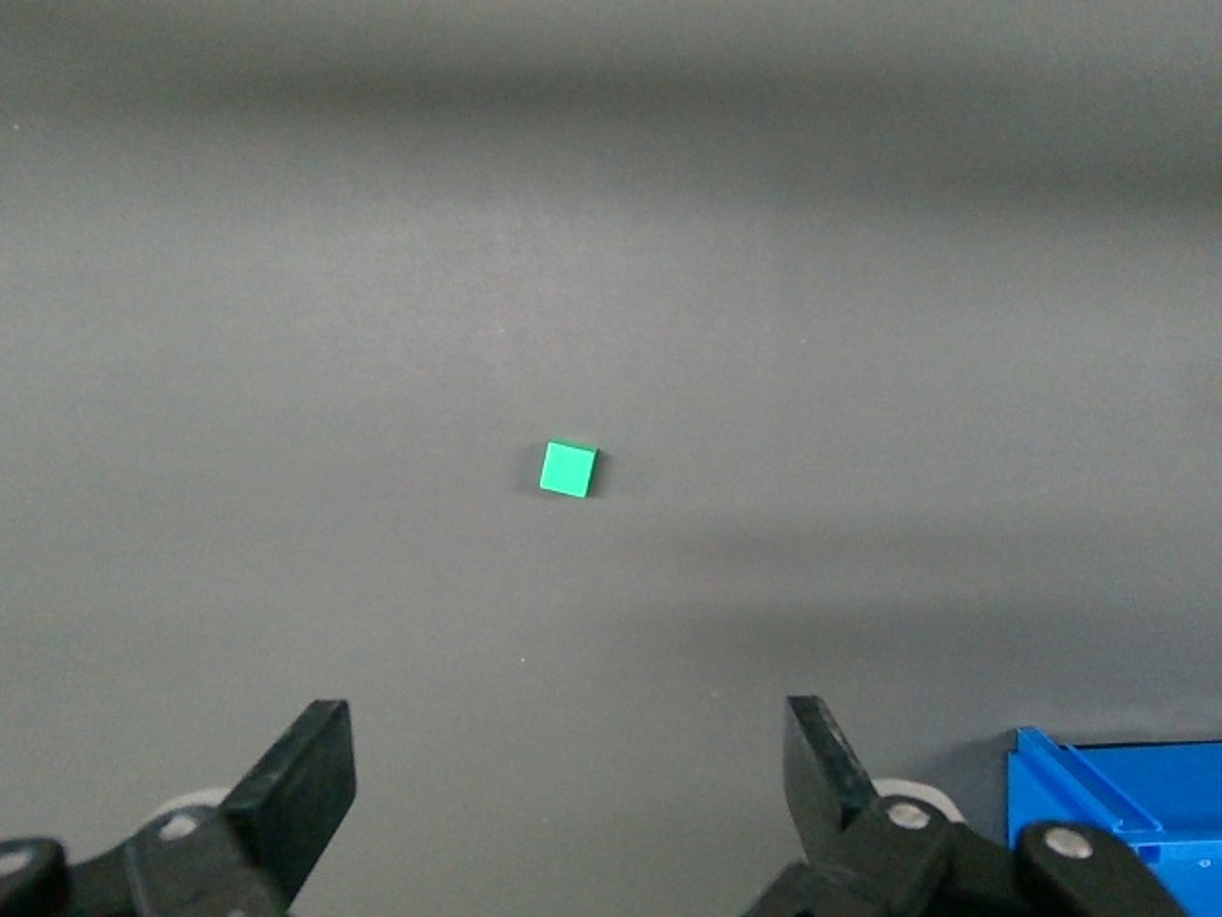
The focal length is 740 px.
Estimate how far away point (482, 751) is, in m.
0.620
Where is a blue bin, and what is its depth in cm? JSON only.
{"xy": [1156, 793], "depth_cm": 52.5}
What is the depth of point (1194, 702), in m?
0.588
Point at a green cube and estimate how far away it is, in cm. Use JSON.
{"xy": [566, 476], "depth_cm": 57.4}
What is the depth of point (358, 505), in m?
0.597
